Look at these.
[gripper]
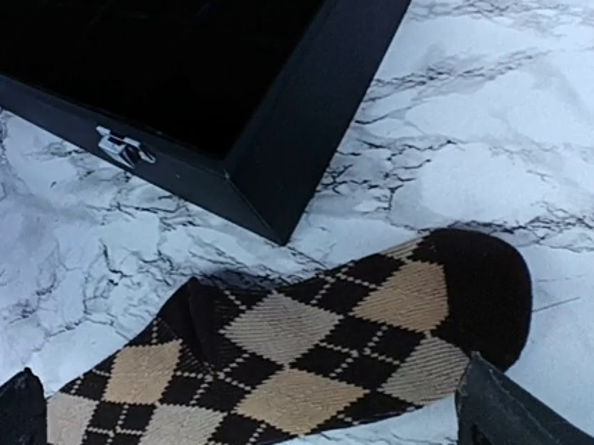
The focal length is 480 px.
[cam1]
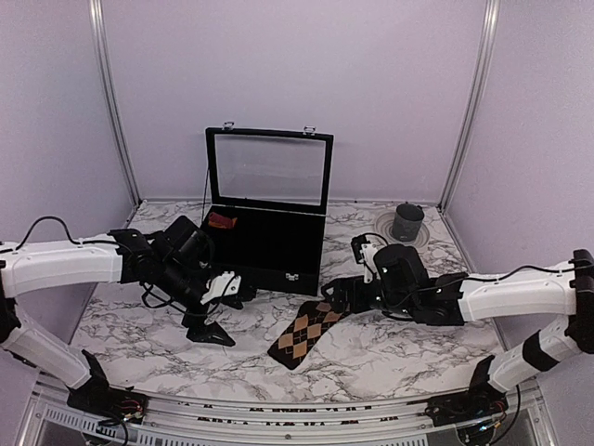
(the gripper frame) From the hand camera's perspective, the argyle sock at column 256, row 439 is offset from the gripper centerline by 0.11 metres down.
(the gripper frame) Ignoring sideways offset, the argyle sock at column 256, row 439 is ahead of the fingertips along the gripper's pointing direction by 0.05 metres.
